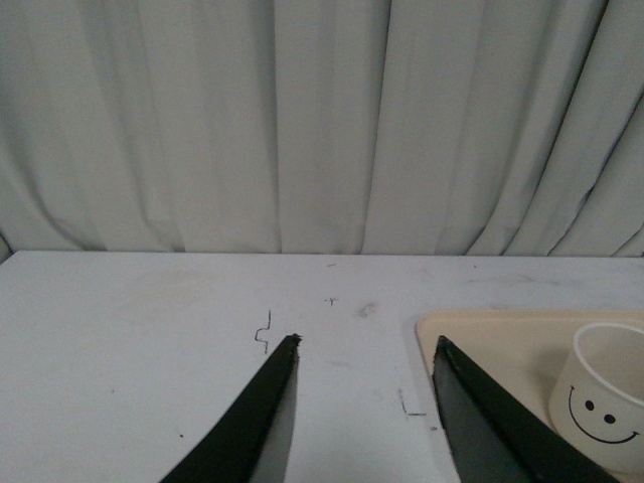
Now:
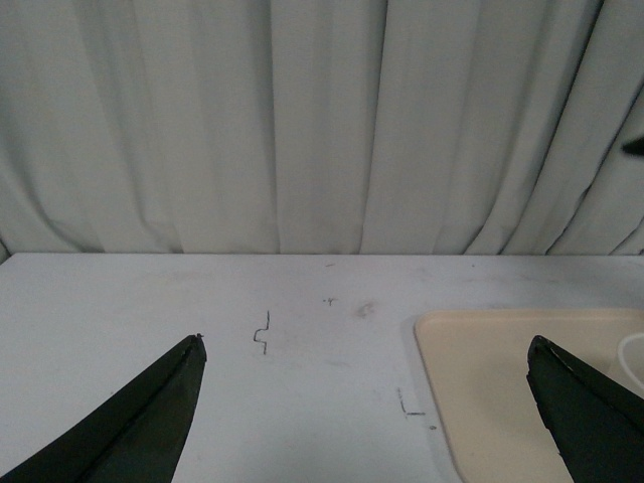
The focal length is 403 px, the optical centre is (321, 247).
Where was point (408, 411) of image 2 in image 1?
[408, 411]
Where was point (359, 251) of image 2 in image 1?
[361, 251]
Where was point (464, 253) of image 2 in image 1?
[466, 253]
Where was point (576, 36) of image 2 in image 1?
[580, 38]
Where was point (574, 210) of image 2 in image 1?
[576, 212]
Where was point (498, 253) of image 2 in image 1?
[500, 254]
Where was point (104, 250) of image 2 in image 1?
[105, 248]
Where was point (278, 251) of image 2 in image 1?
[280, 250]
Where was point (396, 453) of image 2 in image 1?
[397, 453]
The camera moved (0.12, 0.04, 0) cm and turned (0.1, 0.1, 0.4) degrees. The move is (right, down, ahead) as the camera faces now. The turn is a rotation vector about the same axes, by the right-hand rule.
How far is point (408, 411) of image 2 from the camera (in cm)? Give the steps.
Match in image 1: (408, 411)
Lens distortion: small
Without the rotation = (408, 411) rotated by (-0.1, -0.1, -0.4) degrees = (408, 411)
Disparity in x = 408 - 408 = 0 px, too small to triangulate
Estimated depth ≈ 37.4 cm
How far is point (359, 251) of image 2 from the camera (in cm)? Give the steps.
Match in image 1: (361, 251)
Lens distortion: small
Without the rotation = (361, 251) rotated by (-0.1, -0.1, -0.4) degrees = (360, 251)
Disparity in x = 360 - 359 = 1 px, too small to triangulate
Estimated depth ≈ 60.2 cm
